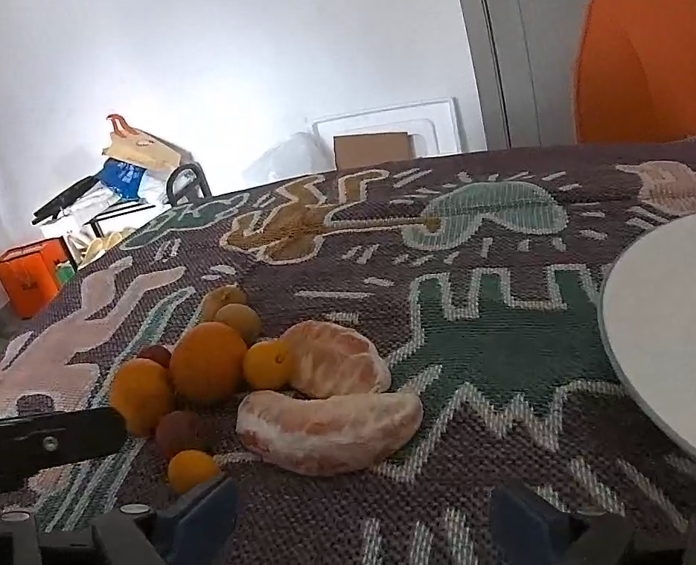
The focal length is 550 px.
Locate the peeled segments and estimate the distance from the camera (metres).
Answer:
(330,428), 0.220 metres

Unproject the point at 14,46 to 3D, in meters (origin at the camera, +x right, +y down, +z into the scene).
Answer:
(-1.405, -1.047, 1.902)

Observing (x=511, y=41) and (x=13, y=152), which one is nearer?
(x=511, y=41)

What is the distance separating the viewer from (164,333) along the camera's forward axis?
1.175ft

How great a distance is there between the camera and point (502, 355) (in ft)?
0.836

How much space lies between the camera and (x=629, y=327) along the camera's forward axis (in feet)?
0.666

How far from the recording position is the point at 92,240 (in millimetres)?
2060

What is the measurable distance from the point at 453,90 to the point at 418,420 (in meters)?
1.589

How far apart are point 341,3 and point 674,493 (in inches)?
67.45

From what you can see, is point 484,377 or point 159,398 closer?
point 484,377

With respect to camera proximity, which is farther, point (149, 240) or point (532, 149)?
point (149, 240)

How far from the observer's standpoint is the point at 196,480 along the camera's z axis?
218mm

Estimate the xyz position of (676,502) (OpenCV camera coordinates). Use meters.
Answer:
(0.116, 0.074, 0.159)

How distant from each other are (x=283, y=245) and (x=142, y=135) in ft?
5.767

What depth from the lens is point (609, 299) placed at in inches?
8.39

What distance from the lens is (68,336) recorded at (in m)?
0.403

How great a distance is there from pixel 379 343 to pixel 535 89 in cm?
151.7

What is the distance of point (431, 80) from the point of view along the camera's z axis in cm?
164.3
